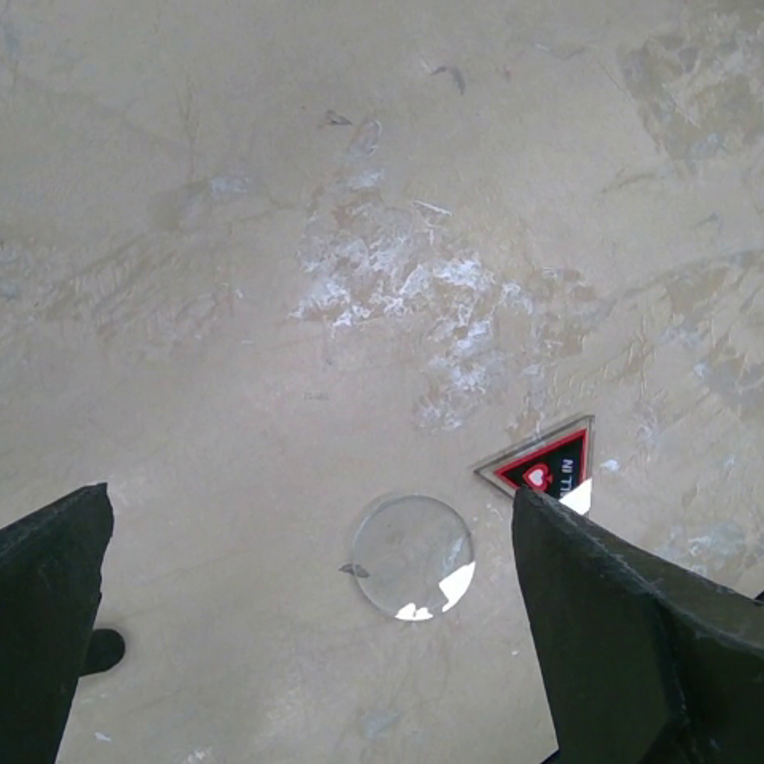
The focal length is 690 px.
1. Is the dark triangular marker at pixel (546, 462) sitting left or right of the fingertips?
right
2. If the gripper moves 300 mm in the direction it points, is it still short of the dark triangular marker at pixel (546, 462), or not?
no
